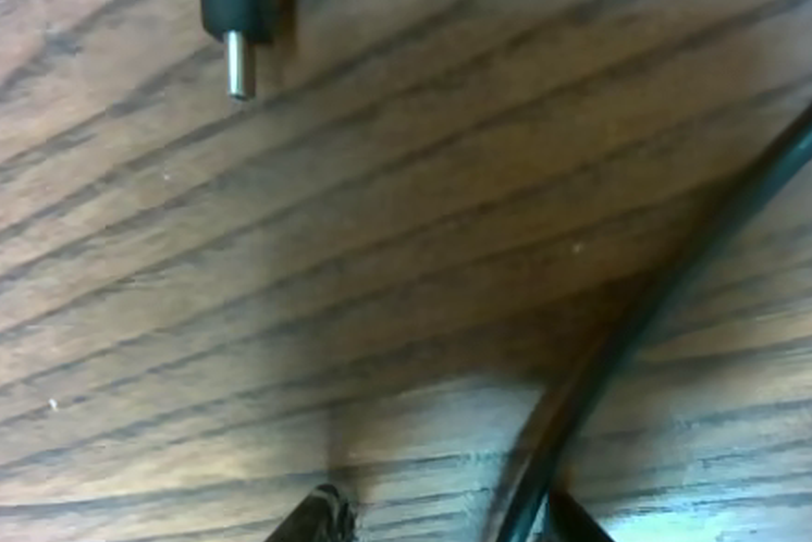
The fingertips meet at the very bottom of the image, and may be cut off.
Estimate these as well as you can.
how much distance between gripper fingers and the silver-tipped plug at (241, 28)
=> That's about 0.075 metres.
